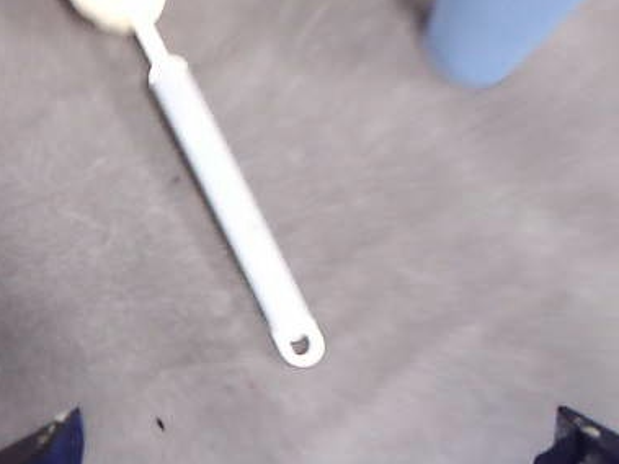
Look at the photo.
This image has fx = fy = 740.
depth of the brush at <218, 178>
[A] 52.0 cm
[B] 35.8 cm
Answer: B
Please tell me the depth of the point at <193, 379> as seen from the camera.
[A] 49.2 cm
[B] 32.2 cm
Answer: B
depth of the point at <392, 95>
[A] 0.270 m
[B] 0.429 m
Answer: B
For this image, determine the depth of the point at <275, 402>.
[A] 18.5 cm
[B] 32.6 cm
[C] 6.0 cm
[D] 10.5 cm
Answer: B
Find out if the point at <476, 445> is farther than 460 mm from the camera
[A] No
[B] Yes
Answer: A
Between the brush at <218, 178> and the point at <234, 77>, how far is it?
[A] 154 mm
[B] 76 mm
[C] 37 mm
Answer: B
